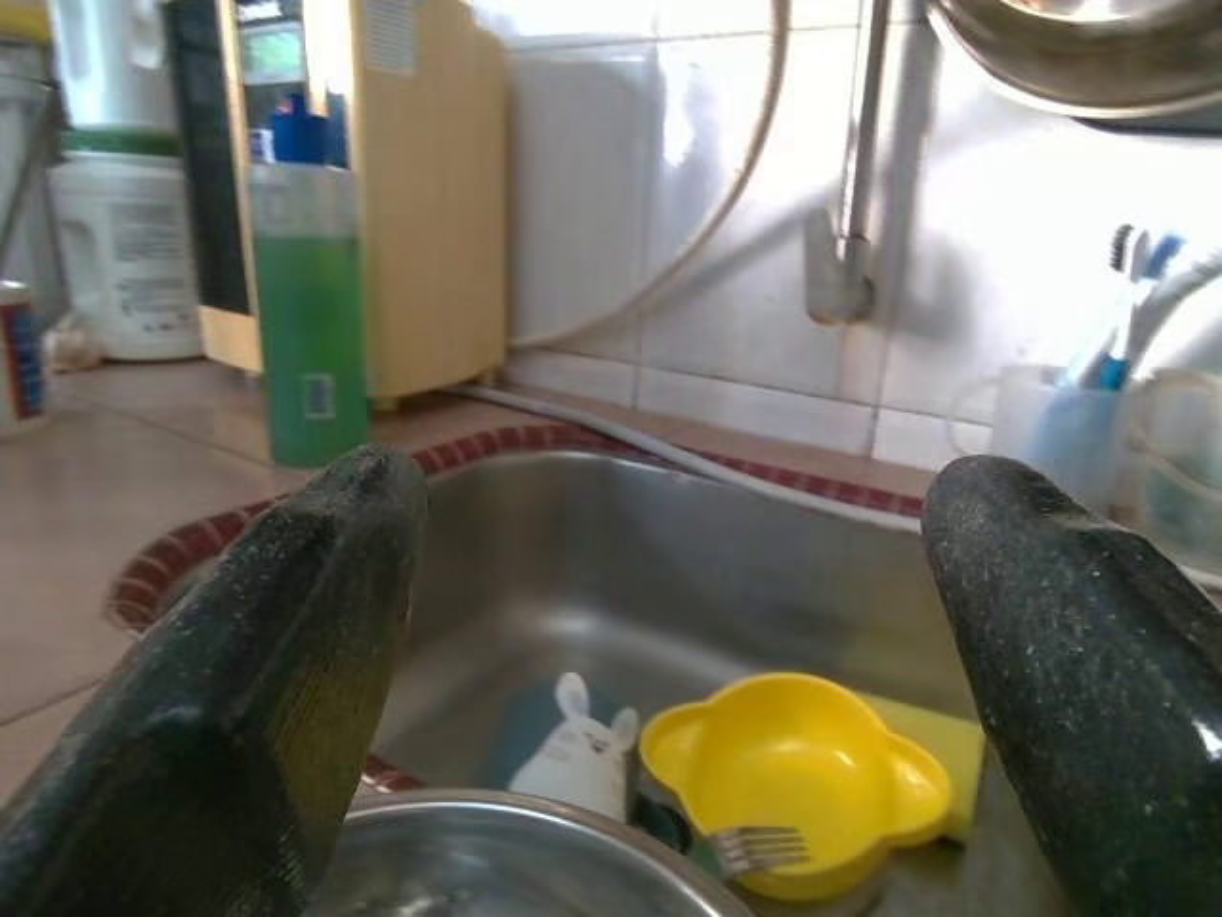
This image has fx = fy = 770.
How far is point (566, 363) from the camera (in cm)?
66.5
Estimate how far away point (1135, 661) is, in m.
0.062
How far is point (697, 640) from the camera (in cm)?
53.9
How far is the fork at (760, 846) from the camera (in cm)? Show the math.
Real size ~ 4.3 cm
Edge pixels: (715, 855), (802, 839)
Size in the image = sqrt((802 - 715)**2 + (855 - 839)**2) = 88 px
Distance from the camera = focal length * real size / size in the image = 770 * 4.3 / 88 = 37.6 cm
